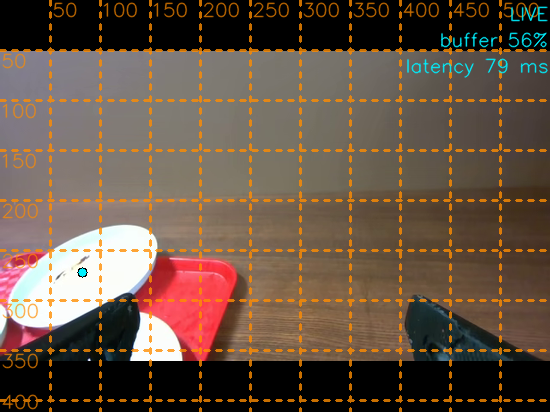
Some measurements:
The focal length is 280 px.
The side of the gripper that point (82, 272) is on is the left.
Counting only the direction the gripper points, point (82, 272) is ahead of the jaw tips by 10.0 inches.
